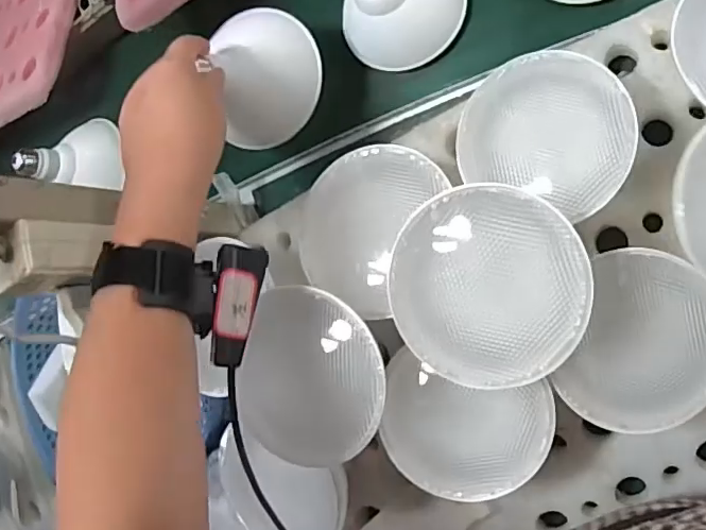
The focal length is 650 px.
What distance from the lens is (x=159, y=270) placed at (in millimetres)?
333

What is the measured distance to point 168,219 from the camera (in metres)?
0.345

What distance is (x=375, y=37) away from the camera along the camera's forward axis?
0.522 meters

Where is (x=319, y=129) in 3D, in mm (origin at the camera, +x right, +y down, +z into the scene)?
(-33, -122, 591)

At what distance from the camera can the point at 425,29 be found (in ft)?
1.681

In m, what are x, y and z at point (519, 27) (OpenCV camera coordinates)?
(0.133, -0.201, 0.513)

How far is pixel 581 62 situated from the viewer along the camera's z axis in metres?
0.386

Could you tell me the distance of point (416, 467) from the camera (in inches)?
16.67

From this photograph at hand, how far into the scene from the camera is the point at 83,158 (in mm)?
657

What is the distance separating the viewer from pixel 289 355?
0.444 meters

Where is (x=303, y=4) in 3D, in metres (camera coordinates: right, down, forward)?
(-0.057, -0.242, 0.584)

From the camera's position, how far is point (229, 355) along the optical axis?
1.220 feet
